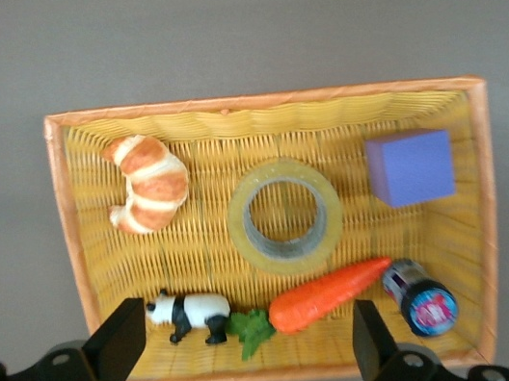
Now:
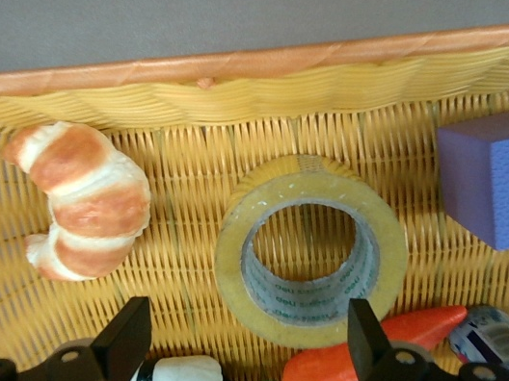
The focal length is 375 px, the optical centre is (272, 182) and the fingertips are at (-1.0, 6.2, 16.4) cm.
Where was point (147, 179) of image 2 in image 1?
[187, 170]
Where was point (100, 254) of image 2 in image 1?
[159, 213]
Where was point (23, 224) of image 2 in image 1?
[108, 199]
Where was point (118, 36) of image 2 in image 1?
[171, 86]
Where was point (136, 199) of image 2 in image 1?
[181, 180]
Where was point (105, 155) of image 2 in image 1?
[164, 154]
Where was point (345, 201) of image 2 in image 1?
[304, 180]
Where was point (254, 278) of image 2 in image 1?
[251, 232]
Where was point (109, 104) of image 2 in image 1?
[169, 124]
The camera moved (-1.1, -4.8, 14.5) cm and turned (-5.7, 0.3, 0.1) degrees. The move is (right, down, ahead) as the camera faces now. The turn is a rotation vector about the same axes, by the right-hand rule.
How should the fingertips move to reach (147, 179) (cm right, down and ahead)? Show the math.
Same point in image 1: (187, 170)
Lens distortion: small
Without the rotation = (187, 170) rotated by (5.7, -0.3, -0.1) degrees = (184, 133)
Disparity in y = 133 − 179 = -46 px
Pixels from centre = 133 − 182 = -49 px
Depth = (focal length × move down − pixels from centre × move ahead) / disparity = (375 × (-4.8) − (-49) × 14.5) / (-46) = (-1800 − (-710.5)) / (-46) = -1089.5 / (-46) = 23.7 cm
Right of the camera = (x − centre x) × depth / focal length = (147 − 272) × 23.7 / 375 = -7.9 cm
Down from the camera = (y − centre y) × depth / focal length = (179 − 182) × 23.7 / 375 = -0.2 cm
From the fingertips = (right, down, depth) − fingertips = (-7.9, -0.2, 23.7) − (-1.0, 6.2, 16.4) = (-6.9, -6.4, 7.3) cm
Is that point where the fingertips would close? no
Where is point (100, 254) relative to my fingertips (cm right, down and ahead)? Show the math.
Same point in image 1: (159, 213)
Lens distortion: small
Without the rotation = (159, 213) rotated by (5.7, -0.3, -0.1) degrees = (157, 176)
Disparity in y = 176 − 254 = -78 px
Pixels from centre = 176 − 182 = -6 px
Depth = (focal length × move down − pixels from centre × move ahead) / disparity = (375 × (-4.8) − (-6) × 14.5) / (-78) = (-1800 − (-87)) / (-78) = -1713 / (-78) = 22.0 cm
Right of the camera = (x − centre x) × depth / focal length = (100 − 272) × 22.0 / 375 = -10.1 cm
Down from the camera = (y − centre y) × depth / focal length = (254 − 182) × 22.0 / 375 = 4.2 cm
From the fingertips = (right, down, depth) − fingertips = (-10.1, 4.2, 22.0) − (-1.0, 6.2, 16.4) = (-9.1, -2.0, 5.6) cm
Is that point where the fingertips would close? no
